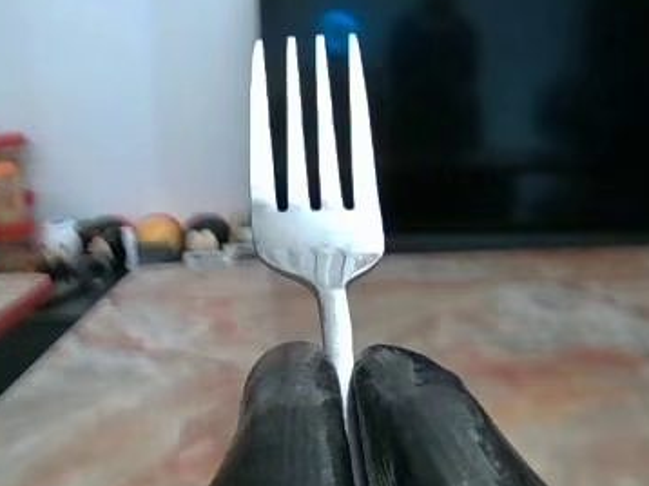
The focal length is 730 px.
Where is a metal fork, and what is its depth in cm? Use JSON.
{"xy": [325, 247], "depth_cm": 12.3}
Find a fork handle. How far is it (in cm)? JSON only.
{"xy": [332, 300], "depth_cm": 11.6}
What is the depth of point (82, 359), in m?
0.63
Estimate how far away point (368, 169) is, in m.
0.13
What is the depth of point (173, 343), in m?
0.66
